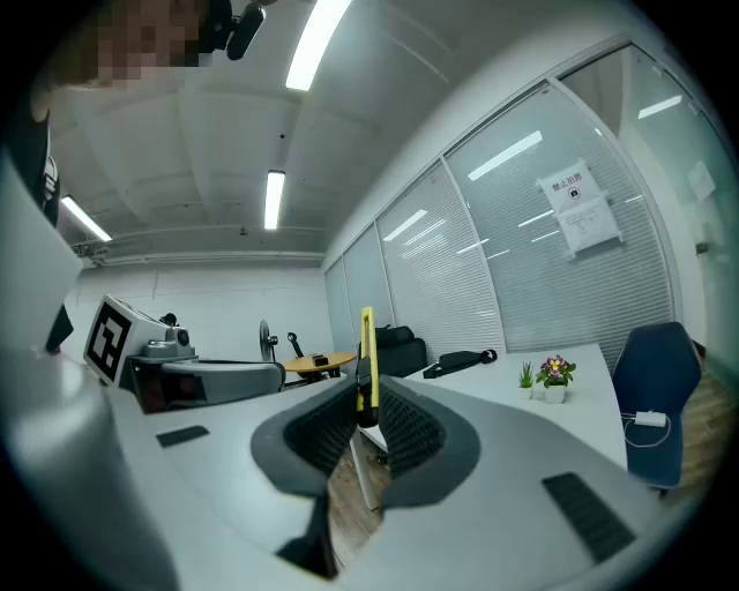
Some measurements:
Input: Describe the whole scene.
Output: This is a wide fisheye view of an office-like room with white walls, long ceiling lights and glass partitions. A gripper in the foreground holds a slim yellow and black object. Beyond it are a white table with potted plants, a blue chair, a round wooden table and some equipment with a black and white marker.
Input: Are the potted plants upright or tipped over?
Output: Upright
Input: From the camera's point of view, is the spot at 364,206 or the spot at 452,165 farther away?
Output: spot at 364,206
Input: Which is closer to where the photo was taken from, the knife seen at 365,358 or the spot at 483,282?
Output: knife seen at 365,358
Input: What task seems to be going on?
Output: Gripping and moving a handheld tool
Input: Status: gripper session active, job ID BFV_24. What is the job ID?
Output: The job ID is BFV_24.
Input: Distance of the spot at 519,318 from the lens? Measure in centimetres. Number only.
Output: 87.4
